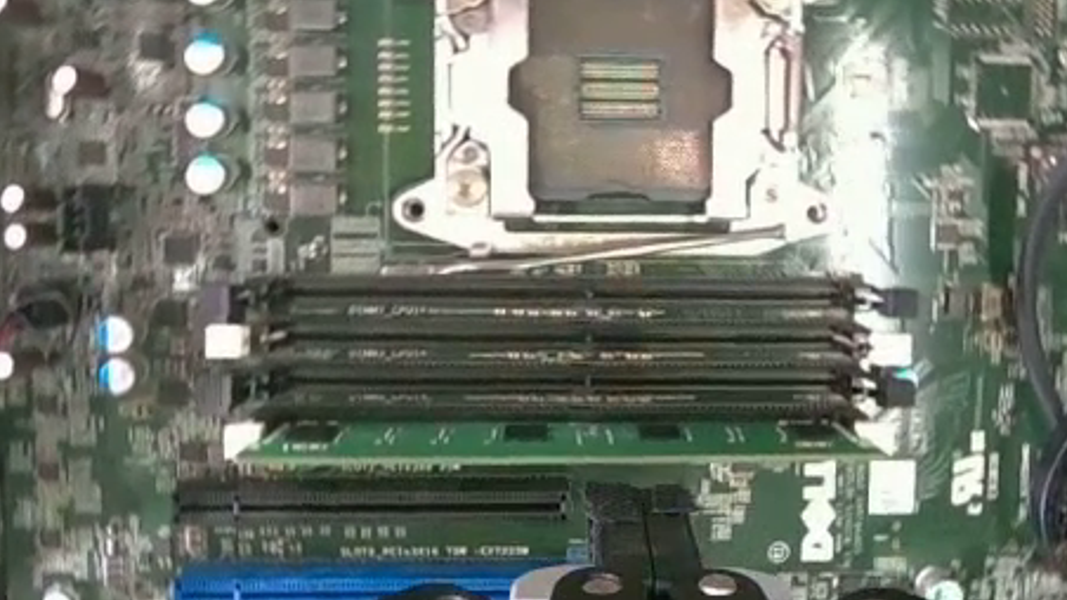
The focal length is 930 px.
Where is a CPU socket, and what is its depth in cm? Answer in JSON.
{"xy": [617, 88], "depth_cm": 21.7}
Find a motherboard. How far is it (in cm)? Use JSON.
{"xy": [397, 218], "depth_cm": 21.6}
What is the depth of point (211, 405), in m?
0.210
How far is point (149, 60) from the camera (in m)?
0.212
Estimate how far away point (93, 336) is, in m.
0.216
